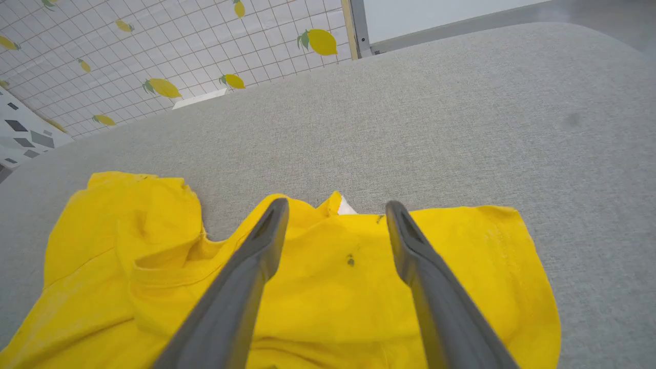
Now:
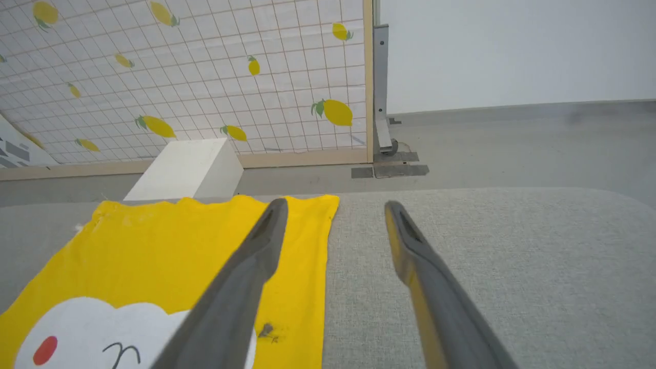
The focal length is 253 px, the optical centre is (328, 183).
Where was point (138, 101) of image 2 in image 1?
[142, 65]
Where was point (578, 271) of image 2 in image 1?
[501, 54]
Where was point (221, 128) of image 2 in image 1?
[220, 78]
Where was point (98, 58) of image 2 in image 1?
[101, 28]
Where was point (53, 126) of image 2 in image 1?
[70, 107]
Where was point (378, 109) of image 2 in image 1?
[361, 39]
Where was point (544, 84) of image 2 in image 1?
out of view
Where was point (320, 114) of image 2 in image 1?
[306, 46]
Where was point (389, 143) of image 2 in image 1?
hidden
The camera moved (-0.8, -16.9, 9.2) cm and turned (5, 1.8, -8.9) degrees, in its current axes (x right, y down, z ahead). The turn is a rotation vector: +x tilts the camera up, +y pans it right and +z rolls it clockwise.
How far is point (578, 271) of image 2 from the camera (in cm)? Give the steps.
Same point in image 1: (501, 54)
Lens distortion: too large to triangulate
Depth: about 21.4 cm
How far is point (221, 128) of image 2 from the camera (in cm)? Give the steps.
Same point in image 1: (220, 78)
Lens distortion: small
Without the rotation = (220, 78) rotated by (-5, -1.8, 8.9) degrees = (230, 86)
Disparity in y = 86 - 128 = -42 px
Pixels from centre = 86 - 183 = -97 px
Depth = (focal length * move down - pixels from centre * move ahead) / disparity = (253 * (-16.9) - (-97) * 9.2) / (-42) = (-4275.7 - (-892.4)) / (-42) = -3383.3 / (-42) = 80.6 cm
